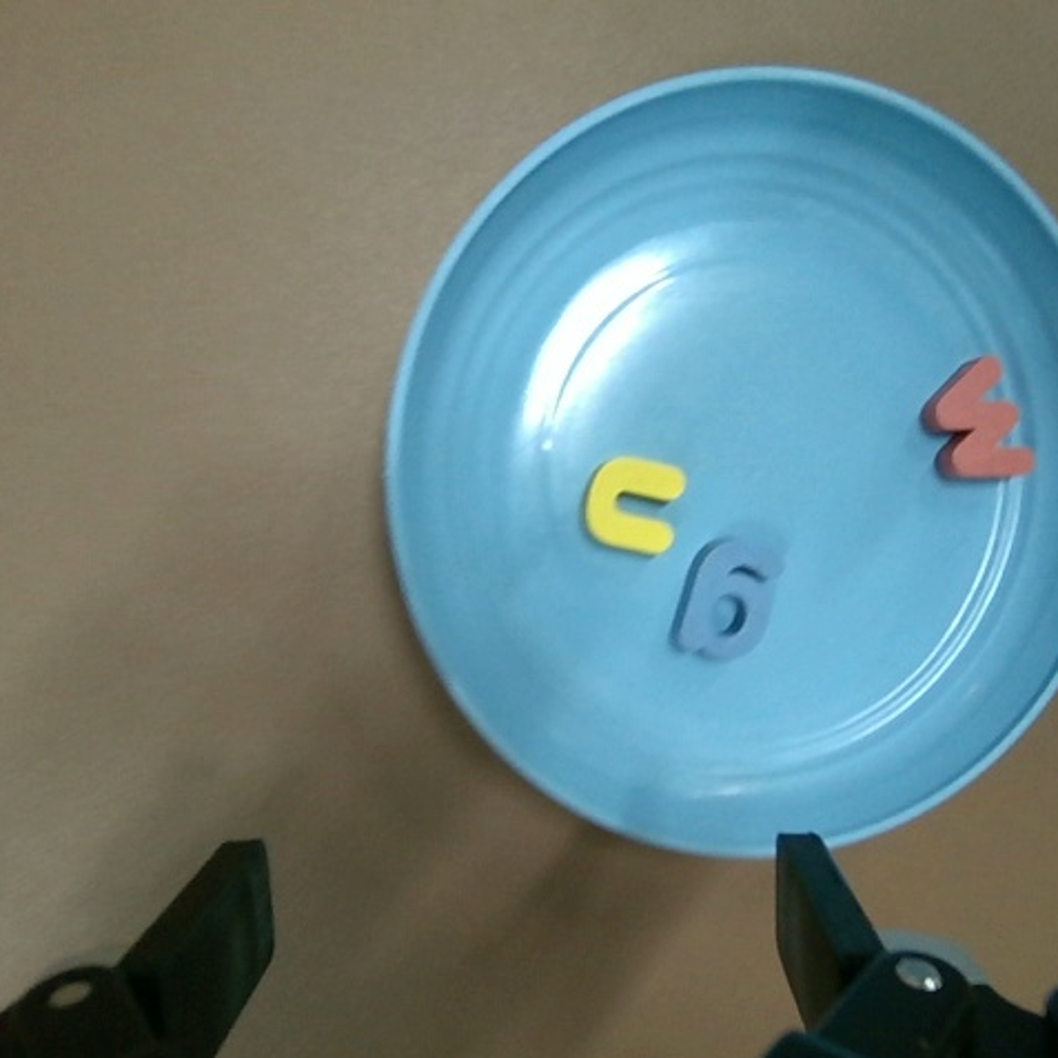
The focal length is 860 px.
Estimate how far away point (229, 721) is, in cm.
21.8
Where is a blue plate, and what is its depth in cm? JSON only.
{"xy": [755, 455], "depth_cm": 23.6}
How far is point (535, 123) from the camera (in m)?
0.222
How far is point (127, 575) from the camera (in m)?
0.211
